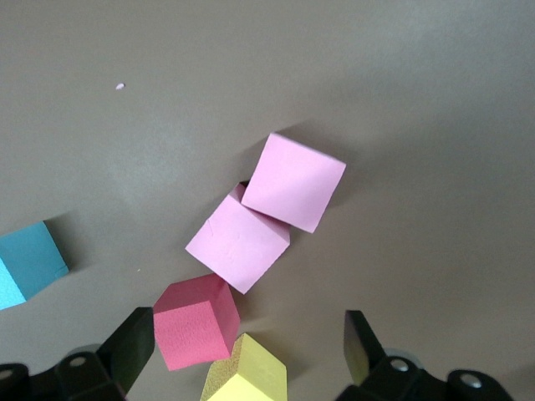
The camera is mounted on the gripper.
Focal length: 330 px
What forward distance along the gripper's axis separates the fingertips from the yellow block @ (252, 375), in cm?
approximately 13.1 centimetres

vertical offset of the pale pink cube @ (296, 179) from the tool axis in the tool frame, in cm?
up 7.4 centimetres

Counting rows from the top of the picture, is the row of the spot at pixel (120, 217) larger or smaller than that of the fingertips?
smaller

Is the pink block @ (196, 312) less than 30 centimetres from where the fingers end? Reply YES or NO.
YES

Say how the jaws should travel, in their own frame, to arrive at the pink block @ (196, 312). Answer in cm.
left 5.4 centimetres / down 4.2 centimetres / forward 11.1 centimetres

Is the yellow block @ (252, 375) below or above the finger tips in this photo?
below

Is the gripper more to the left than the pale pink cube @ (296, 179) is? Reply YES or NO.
YES

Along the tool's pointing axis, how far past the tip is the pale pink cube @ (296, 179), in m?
approximately 0.089 metres

